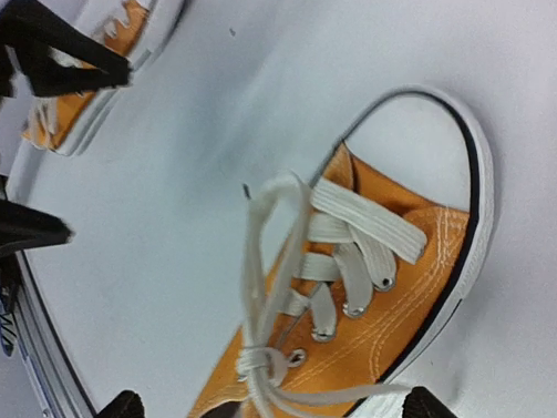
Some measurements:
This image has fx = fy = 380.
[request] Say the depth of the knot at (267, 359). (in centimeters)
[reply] 14.1 cm
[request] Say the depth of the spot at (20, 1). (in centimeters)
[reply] 15.9 cm
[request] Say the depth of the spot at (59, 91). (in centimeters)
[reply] 19.9 cm
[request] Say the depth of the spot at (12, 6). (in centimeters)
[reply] 15.6 cm
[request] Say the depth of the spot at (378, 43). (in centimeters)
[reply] 21.4 cm
